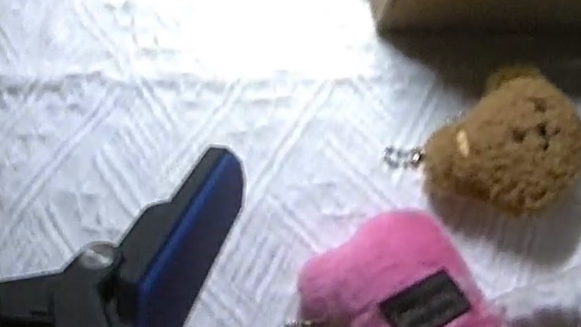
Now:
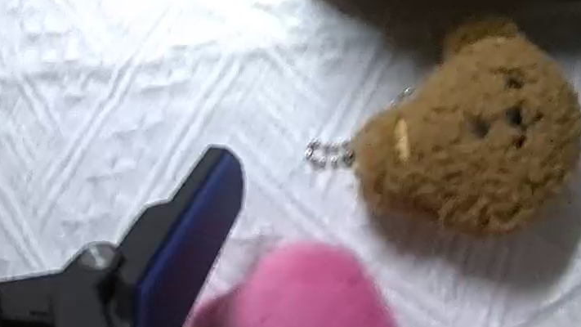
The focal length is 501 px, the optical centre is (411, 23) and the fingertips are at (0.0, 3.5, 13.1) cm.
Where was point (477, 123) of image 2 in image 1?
[516, 133]
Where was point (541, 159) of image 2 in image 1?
[560, 159]
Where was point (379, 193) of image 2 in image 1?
[447, 179]
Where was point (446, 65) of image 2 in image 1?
[490, 96]
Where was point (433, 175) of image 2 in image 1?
[486, 166]
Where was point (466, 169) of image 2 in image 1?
[509, 163]
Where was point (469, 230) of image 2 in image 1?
[509, 208]
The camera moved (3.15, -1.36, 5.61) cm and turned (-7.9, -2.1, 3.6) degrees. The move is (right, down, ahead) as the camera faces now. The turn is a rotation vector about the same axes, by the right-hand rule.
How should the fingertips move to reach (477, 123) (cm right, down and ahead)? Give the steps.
In image 1: (516, 133)
Lens distortion: small
With the camera's turn undone = (516, 133) rotated by (7.9, 2.1, -3.6) degrees = (538, 56)
Disparity in y = 56 - 123 = -67 px
Pixels from centre = 56 - 23 = 33 px
Depth = (focal length * move down - pixels from centre * move ahead) / disparity = (501 * (-1.36) - 33 * 5.61) / (-67) = (-681.36 - 185.13) / (-67) = -866.49 / (-67) = 12.9 cm
Right of the camera = (x - centre x) * depth / focal length = (477 - 411) * 12.9 / 501 = 1.7 cm
Down from the camera = (y - centre y) * depth / focal length = (123 - 23) * 12.9 / 501 = 2.6 cm
From the fingertips = (right, down, depth) - fingertips = (1.7, 2.6, 12.9) - (0.0, 3.5, 13.1) = (1.7, -0.9, -0.2) cm
Between the fingers? yes
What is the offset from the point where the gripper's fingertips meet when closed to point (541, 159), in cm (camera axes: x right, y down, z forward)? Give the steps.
In image 1: (560, 159)
Lens distortion: large, but it has little effect on this depth
With the camera's turn undone = (560, 159) rotated by (7.9, 2.1, -3.6) degrees = (582, 78)
Disparity in y = 78 - 159 = -81 px
Pixels from centre = 78 - 23 = 55 px
Depth = (focal length * move down - pixels from centre * move ahead) / disparity = (501 * (-1.36) - 55 * 5.61) / (-81) = (-681.36 - 308.55) / (-81) = -989.91 / (-81) = 12.2 cm
Right of the camera: about 3.3 cm
Down from the camera: about 3.5 cm
From the fingertips = (right, down, depth) - fingertips = (3.3, 3.5, 12.2) - (0.0, 3.5, 13.1) = (3.3, 0.0, -0.9) cm
Between the fingers? maybe
